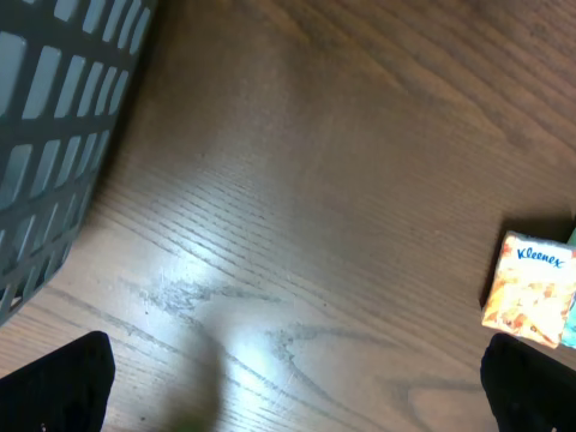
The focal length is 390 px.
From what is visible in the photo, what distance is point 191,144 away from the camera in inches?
11.17

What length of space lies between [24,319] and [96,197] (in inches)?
4.70

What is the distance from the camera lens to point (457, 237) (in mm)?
302

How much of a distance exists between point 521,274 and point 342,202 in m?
0.139

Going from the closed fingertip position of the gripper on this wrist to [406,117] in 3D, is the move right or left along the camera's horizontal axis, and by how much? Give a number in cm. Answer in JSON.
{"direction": "right", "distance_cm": 8.5}

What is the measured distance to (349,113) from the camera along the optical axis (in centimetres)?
28.0

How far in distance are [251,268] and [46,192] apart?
0.523ft

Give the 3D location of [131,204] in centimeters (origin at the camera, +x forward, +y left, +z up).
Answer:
(29.3, 11.7, 0.9)

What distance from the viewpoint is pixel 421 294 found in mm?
313

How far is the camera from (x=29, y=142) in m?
0.144

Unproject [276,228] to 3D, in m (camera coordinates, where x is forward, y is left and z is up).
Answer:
(0.299, 0.009, -0.010)

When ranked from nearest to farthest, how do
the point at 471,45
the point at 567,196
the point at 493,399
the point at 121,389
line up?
the point at 493,399 < the point at 471,45 < the point at 567,196 < the point at 121,389

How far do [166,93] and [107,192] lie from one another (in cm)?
8.6

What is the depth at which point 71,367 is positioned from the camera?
84 millimetres

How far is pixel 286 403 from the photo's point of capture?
13.15 inches

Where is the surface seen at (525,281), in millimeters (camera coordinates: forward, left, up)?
(277, -172, -47)

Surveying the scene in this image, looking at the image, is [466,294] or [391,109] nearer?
[391,109]

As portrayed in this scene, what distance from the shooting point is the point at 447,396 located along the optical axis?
335 millimetres

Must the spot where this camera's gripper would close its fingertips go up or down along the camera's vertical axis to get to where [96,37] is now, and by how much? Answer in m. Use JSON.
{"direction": "up", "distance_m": 0.109}

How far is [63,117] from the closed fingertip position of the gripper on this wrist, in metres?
0.139

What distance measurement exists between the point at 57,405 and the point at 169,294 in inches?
9.30

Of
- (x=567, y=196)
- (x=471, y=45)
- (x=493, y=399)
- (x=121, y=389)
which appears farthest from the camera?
(x=121, y=389)

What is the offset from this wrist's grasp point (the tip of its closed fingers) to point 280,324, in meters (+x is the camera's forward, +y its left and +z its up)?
(0.222, 0.007, -0.054)

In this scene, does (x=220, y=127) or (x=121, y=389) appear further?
(x=121, y=389)

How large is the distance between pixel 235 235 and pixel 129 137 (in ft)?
0.344

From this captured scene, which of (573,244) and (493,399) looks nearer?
(493,399)

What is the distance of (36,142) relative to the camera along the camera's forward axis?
149 millimetres
